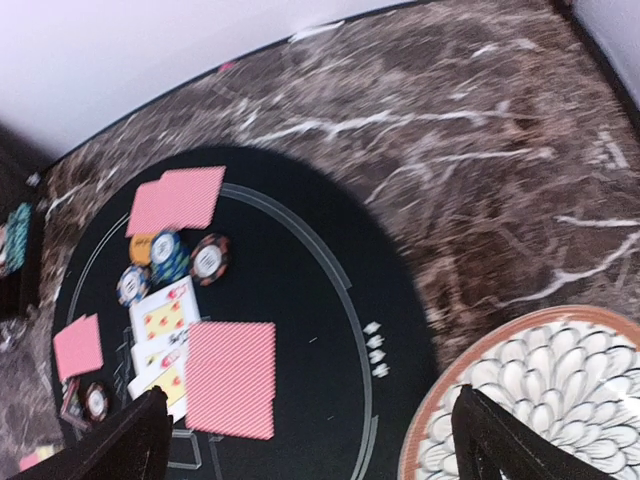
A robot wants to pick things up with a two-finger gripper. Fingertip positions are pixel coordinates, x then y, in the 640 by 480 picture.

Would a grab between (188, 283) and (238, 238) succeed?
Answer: Yes

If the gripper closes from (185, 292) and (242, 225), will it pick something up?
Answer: Yes

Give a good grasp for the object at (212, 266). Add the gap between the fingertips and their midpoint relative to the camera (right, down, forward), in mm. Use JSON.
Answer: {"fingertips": [[202, 293], [227, 224]], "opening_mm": 67, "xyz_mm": [-88, 17, 306]}

